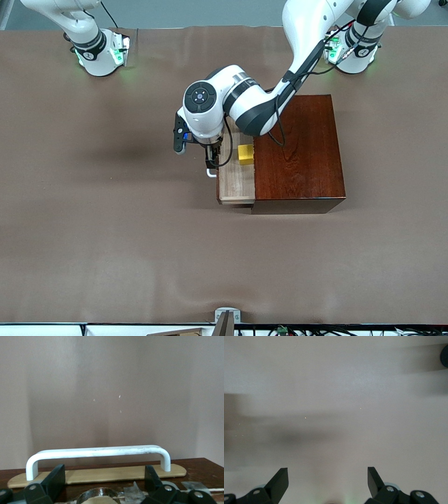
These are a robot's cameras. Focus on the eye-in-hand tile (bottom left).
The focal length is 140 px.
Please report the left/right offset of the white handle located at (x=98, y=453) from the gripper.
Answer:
left 0.009 metres
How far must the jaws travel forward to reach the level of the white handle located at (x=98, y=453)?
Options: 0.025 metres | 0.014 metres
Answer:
0.014 metres
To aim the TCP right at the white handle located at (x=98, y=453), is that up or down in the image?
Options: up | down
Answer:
up
